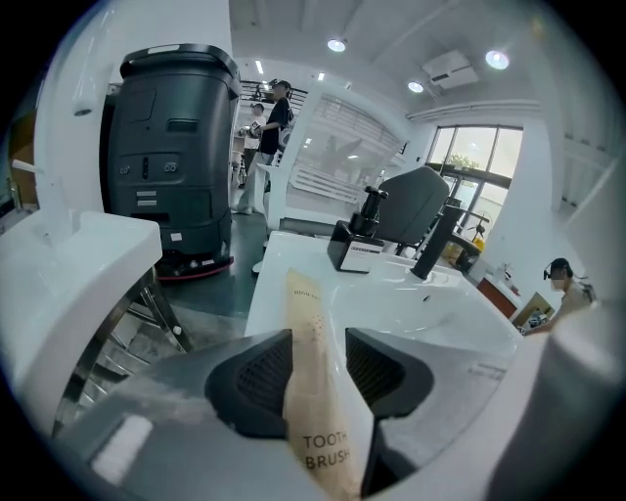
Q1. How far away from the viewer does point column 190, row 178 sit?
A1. 0.433 meters

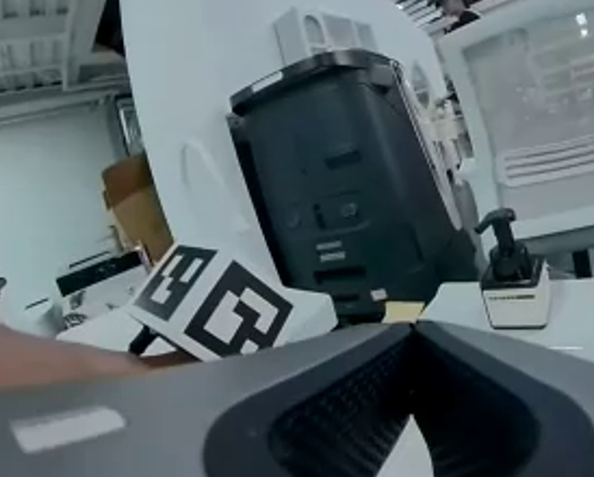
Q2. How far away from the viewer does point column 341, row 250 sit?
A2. 1.054 meters

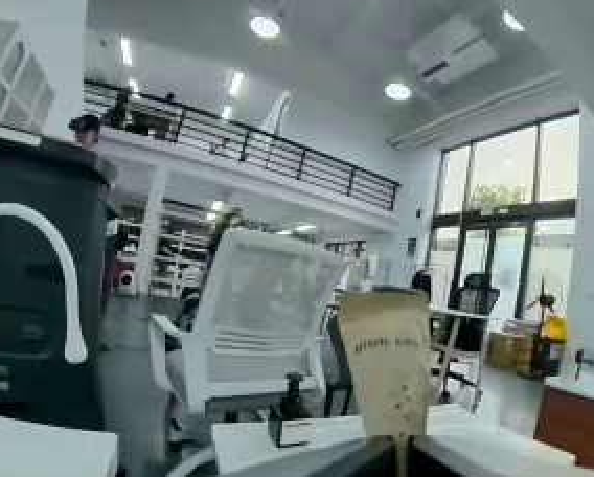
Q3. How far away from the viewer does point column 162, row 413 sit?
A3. 1.463 meters

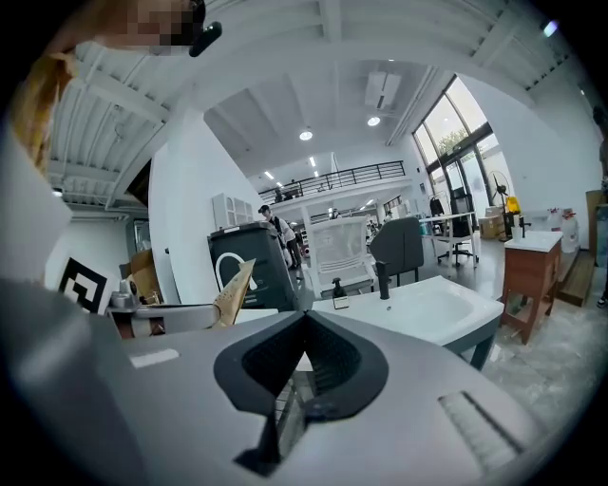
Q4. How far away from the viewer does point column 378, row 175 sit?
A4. 5.255 meters

